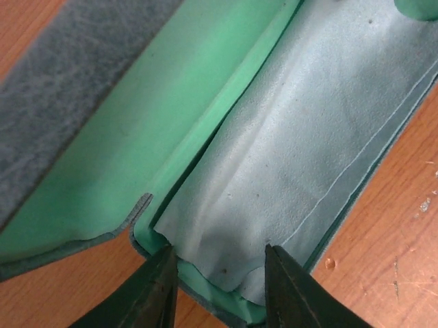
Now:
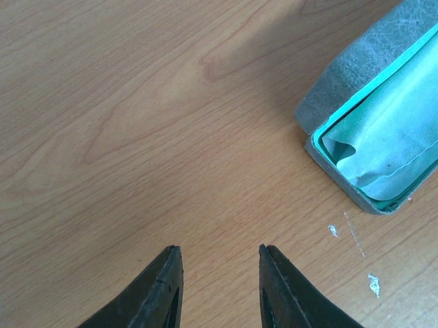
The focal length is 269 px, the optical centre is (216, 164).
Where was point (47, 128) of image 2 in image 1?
out of view
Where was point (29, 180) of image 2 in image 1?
out of view
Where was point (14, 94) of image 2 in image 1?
out of view
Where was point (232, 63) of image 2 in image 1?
hidden
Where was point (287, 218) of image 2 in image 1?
out of view
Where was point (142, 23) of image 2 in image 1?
out of view
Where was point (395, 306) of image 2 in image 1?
out of view
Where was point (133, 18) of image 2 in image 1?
out of view
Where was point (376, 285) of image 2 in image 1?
out of view
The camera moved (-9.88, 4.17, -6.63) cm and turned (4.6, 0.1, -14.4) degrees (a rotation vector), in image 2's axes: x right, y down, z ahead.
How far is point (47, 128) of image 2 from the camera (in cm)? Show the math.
Same point in image 1: out of view, so can't triangulate
Estimated depth ≈ 19.1 cm
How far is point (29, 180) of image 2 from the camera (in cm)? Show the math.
Same point in image 1: out of view, so can't triangulate
Estimated depth ≈ 18.2 cm
